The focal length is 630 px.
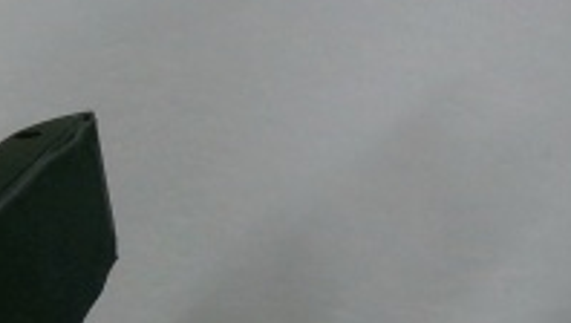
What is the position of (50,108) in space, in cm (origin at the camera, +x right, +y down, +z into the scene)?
(-6.1, -1.3, 16.6)

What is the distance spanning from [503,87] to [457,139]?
2.1 cm

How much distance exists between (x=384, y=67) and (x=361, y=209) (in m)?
0.041

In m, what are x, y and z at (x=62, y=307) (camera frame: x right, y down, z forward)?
(-0.030, 0.020, 0.085)

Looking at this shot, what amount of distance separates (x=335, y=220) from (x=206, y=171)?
0.035m

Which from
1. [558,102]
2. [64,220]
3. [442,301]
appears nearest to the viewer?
[64,220]

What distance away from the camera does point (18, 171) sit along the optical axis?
0.264 feet

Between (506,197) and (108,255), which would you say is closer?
(108,255)

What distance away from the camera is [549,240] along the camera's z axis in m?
0.150

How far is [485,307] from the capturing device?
0.471 feet

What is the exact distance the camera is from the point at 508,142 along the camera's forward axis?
6.33 inches

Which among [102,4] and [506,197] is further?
[102,4]

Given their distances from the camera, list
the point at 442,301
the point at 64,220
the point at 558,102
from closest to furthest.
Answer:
the point at 64,220, the point at 442,301, the point at 558,102

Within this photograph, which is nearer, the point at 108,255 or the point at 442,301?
the point at 108,255

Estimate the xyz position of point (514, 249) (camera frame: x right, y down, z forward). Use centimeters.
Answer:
(5.6, 2.2, 14.9)

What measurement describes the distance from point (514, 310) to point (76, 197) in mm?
104

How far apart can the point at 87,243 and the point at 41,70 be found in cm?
9.1

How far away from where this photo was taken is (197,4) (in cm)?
17.9

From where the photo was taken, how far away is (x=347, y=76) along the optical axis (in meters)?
0.169

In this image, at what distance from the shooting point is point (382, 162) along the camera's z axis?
0.520ft

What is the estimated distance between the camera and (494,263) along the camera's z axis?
14.8 cm

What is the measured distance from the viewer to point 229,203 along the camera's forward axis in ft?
0.507
